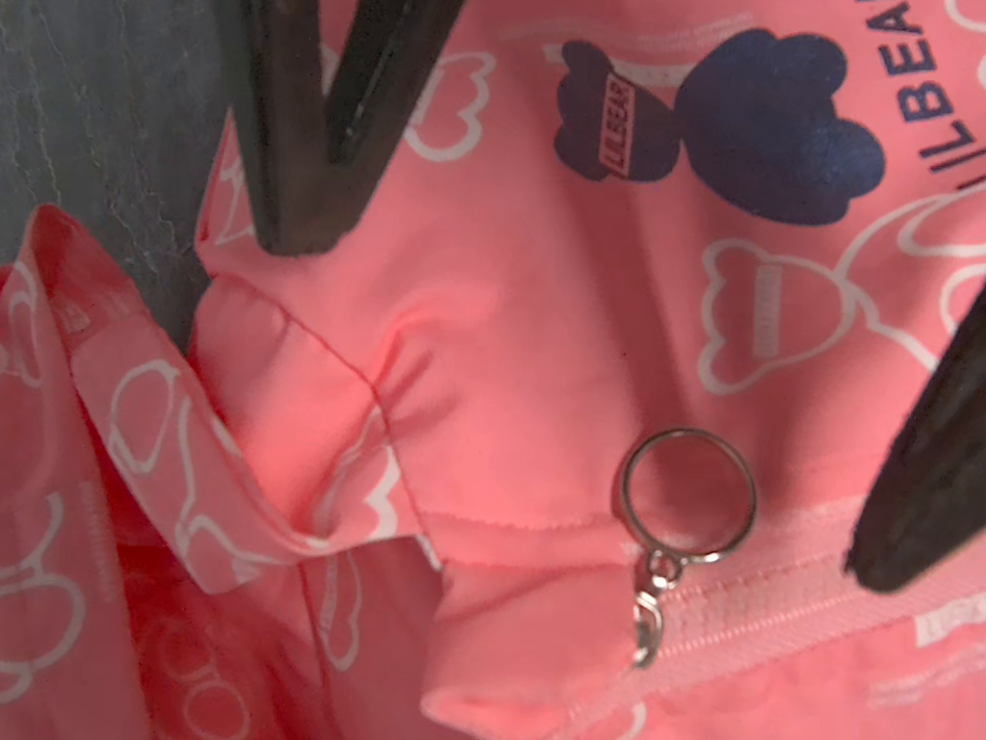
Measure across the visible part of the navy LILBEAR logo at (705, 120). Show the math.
Physical size ≈ 6.9 cm
Edge pixels: (561, 109), (872, 134)
Apparent size = √((872 - 561)² + (134 - 109)²) = 312 px
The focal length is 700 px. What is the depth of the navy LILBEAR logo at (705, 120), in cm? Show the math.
Depth = focal length · physical size / apparent size = 700 · 6.9 / 312 = 15.5 cm
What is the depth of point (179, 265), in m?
0.215
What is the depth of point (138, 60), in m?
0.220
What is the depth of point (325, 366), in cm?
13.3
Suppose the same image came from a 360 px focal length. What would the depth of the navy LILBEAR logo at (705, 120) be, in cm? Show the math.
Depth = focal length · physical size / apparent size = 360 · 6.9 / 312 = 8.0 cm
